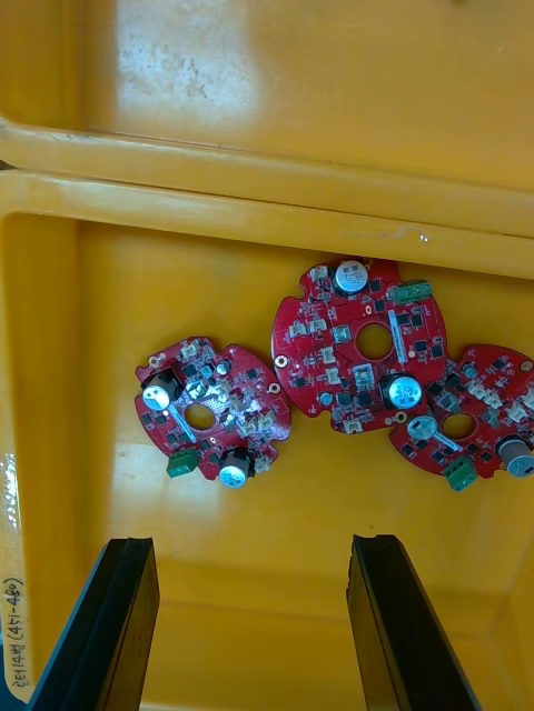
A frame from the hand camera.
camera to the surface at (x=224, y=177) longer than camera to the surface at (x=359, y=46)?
No
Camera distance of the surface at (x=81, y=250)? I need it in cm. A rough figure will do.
~23cm
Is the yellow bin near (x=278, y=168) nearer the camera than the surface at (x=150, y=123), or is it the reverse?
The yellow bin near (x=278, y=168)
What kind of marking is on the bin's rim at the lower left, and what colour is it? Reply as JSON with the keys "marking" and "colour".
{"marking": "handwriting", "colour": "black"}
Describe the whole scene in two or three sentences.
Three red, roundish circuit boards lie in a yellow plastic bin, each with a hole near its middle and various electronic components mounted on it. Two dark gripper fingers reach in from the bottom of the view. Part of another yellow bin surface is visible at the top.
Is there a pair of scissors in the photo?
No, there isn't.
